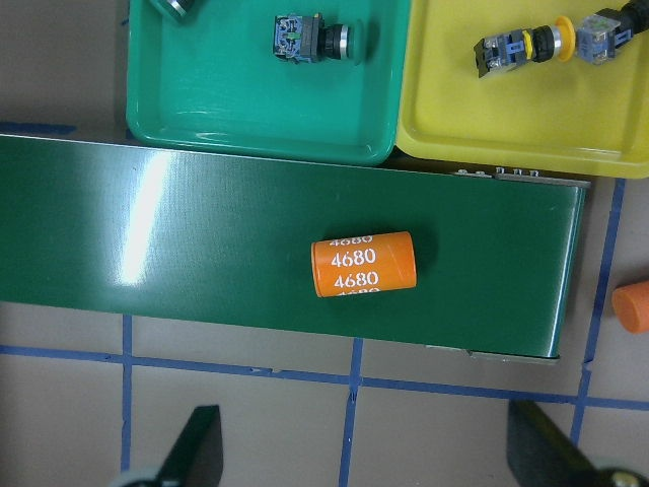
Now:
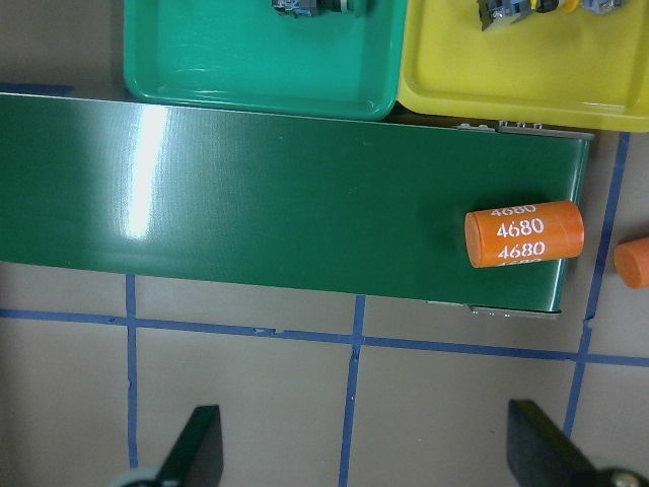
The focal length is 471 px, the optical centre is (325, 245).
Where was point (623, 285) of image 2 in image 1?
[621, 329]
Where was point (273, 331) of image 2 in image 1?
[270, 370]
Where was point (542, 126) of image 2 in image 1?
[538, 173]
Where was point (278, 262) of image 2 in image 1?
[276, 305]
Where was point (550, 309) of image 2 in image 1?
[548, 355]
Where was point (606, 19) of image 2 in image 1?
[601, 68]
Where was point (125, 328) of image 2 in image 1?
[121, 365]
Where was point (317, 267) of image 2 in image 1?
[315, 310]
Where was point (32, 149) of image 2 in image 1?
[33, 191]
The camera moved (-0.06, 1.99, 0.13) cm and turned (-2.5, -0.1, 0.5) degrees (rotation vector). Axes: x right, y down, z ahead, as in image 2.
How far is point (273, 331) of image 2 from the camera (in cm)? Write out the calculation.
In image 1: (270, 370)
Lens distortion: small
Without the rotation = (270, 370) rotated by (2.5, 0.1, -0.5) degrees = (272, 349)
Disparity in y = 349 - 331 = 18 px
Pixels from centre = 349 - 245 = 104 px
Depth = (focal length * move down - pixels from centre * move ahead) / disparity = (471 * 1.99 - 104 * 0.13) / 18 = (937.29 - 13.52) / 18 = 923.77 / 18 = 51.3 cm
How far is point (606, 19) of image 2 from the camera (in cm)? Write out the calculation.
In image 1: (601, 68)
Lens distortion: small
Without the rotation = (601, 68) rotated by (2.5, 0.1, -0.5) degrees = (605, 41)
Disparity in y = 41 - 19 = 22 px
Pixels from centre = 41 - 245 = -204 px
Depth = (focal length * move down - pixels from centre * move ahead) / disparity = (471 * 1.99 - (-204) * 0.13) / 22 = (937.29 - (-26.52)) / 22 = 963.81 / 22 = 43.8 cm
